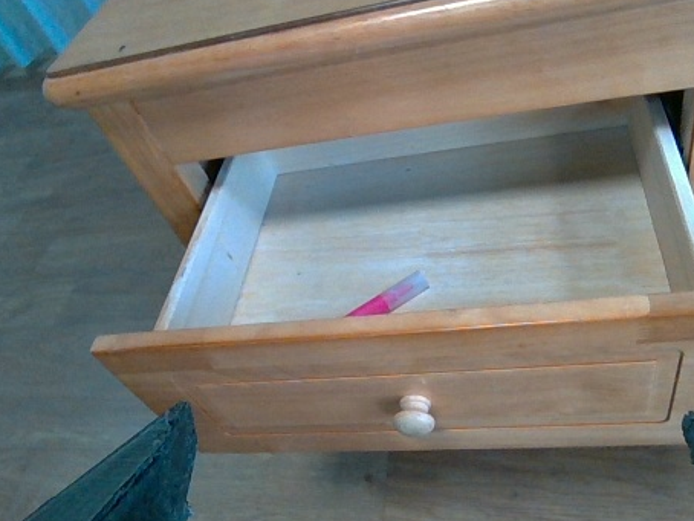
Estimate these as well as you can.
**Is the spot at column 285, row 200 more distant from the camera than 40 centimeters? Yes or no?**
Yes.

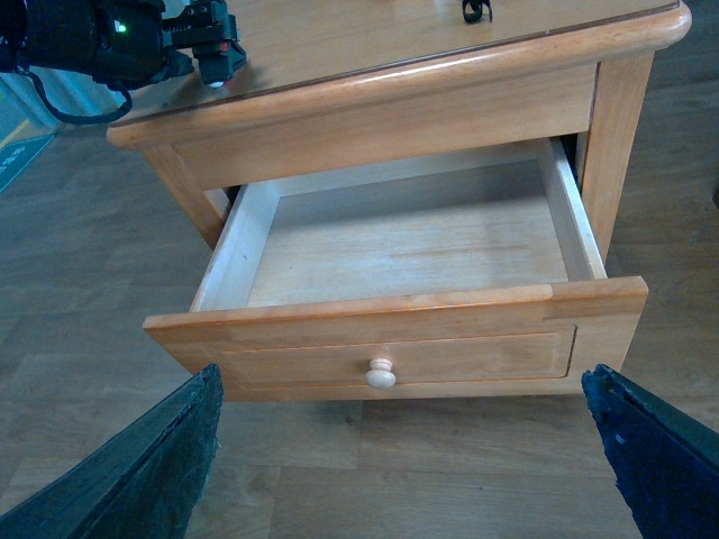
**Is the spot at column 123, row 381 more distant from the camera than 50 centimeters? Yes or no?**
Yes.

